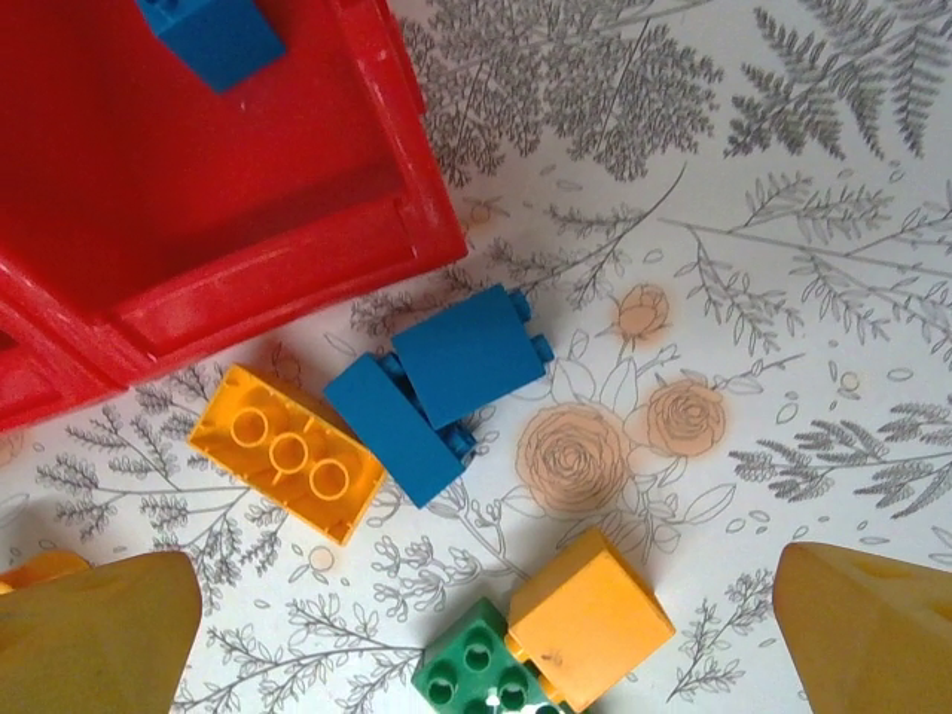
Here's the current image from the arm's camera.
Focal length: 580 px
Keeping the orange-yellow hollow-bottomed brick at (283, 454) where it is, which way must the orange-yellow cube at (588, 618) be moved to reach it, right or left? Left.
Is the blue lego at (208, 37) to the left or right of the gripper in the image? Left.
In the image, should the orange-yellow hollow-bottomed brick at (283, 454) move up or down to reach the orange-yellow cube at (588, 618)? Down.
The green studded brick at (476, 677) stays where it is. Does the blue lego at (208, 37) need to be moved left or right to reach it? Right.
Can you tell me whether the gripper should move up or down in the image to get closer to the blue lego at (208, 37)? Up.
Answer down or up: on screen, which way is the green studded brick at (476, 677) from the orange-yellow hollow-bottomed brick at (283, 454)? Down.
